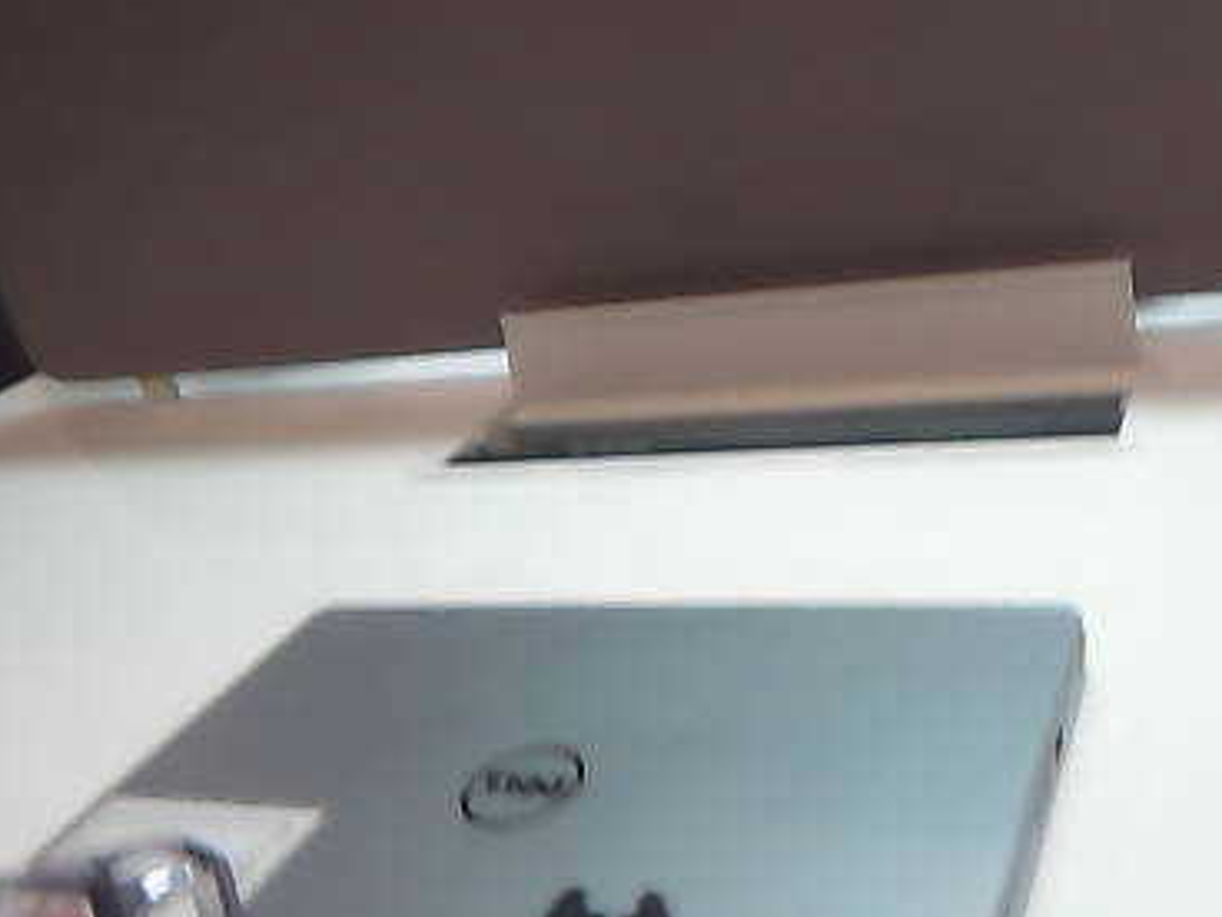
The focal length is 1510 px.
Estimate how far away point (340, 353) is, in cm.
99.3
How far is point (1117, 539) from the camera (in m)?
0.601
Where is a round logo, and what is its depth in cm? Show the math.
Position in the image: (523, 789)
Opposite edges: (459, 815), (581, 754)
Size in pixels = sqrt((581 - 459)**2 + (815 - 754)**2) = 136 px
Actual size ~ 4.2 cm
Distance from the camera = focal length * actual size / size in pixels = 1510 * 4.2 / 136 = 46.6 cm
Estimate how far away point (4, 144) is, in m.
1.014
